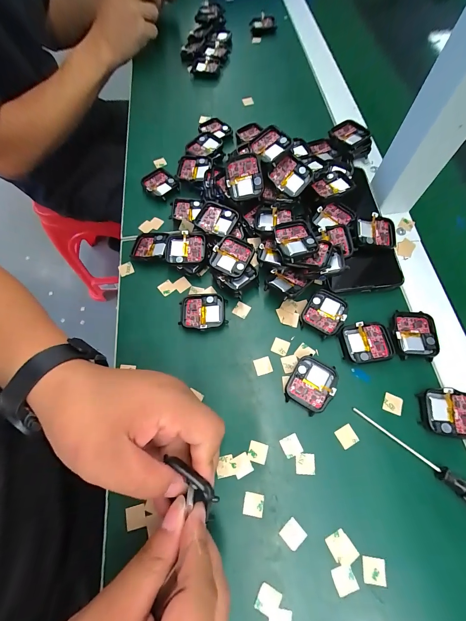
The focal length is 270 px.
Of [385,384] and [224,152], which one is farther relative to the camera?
[224,152]

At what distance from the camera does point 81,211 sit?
0.64 metres

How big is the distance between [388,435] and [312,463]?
70 millimetres

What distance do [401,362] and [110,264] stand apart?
124.0cm

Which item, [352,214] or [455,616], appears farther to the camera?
[352,214]

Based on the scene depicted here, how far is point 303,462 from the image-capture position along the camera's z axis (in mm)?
224

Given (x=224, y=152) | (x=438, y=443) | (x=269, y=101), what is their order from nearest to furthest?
(x=438, y=443) → (x=224, y=152) → (x=269, y=101)

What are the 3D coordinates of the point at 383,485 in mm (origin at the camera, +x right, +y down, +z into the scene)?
(120, 140, 215)

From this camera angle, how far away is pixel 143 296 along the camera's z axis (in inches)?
11.47

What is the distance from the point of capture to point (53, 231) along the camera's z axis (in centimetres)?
79.6

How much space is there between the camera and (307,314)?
267 millimetres

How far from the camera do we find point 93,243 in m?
1.17

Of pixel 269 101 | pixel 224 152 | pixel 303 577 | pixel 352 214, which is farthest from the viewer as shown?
pixel 269 101

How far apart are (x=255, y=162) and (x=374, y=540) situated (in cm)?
34.3

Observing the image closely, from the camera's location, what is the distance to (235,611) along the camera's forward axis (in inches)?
7.46

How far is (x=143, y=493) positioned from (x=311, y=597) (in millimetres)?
144

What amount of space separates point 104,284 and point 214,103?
687 mm

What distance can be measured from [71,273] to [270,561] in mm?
2378

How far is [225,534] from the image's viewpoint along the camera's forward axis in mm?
207

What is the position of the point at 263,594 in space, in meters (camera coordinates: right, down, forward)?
(0.022, 0.202, 0.192)

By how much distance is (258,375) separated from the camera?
0.25 meters

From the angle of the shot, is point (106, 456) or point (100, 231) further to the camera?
point (100, 231)

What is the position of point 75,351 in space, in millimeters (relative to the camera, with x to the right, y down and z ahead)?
(-123, 32, 211)
